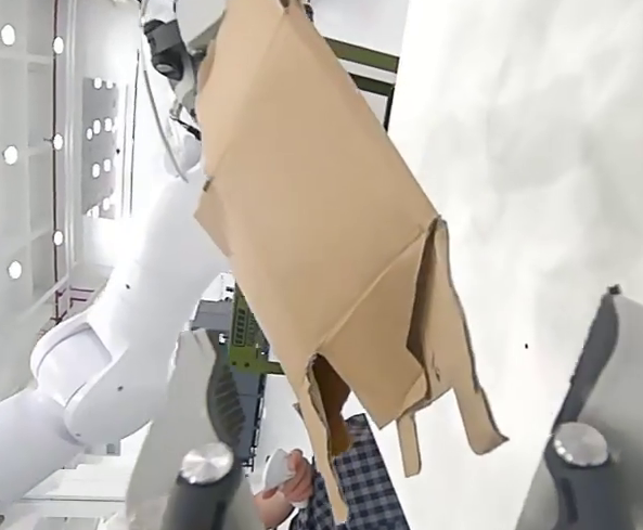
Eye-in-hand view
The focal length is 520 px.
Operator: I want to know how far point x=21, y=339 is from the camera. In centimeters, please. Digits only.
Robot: 629.8
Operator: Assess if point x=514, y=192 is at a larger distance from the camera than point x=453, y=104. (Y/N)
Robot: N
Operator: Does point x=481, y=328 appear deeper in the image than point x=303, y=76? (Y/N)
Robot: Y
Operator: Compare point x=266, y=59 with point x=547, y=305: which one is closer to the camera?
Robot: point x=266, y=59
